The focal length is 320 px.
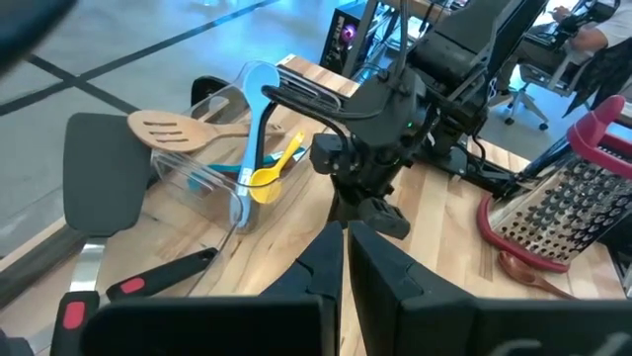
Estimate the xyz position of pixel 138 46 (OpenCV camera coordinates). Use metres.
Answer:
(-1.244, -0.929, 2.198)

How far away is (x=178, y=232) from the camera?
15.53 inches

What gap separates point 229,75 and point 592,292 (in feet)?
7.268

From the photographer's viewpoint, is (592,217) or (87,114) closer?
(87,114)

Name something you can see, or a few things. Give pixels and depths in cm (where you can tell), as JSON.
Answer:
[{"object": "black spatula", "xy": [104, 173], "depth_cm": 31.3}, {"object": "yellow spoon", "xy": [272, 170], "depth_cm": 45.5}, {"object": "clear holder", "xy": [202, 173]}]

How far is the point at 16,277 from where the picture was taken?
30.4 cm

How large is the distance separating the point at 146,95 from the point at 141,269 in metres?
1.821

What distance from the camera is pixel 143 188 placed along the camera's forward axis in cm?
32.3

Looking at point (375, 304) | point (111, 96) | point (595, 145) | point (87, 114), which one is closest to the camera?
point (375, 304)

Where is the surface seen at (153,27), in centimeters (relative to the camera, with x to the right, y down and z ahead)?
(-126.9, -118.6, 244.4)

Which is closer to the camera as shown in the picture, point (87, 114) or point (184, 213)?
point (87, 114)

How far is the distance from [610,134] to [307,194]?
40.9cm

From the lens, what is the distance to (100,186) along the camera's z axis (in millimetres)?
310

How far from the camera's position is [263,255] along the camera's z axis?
404mm

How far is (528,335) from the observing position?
3.6 cm

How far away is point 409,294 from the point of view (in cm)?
6.0

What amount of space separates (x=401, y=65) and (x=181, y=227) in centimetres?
31.7

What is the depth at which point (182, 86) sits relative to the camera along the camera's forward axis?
2.010 meters
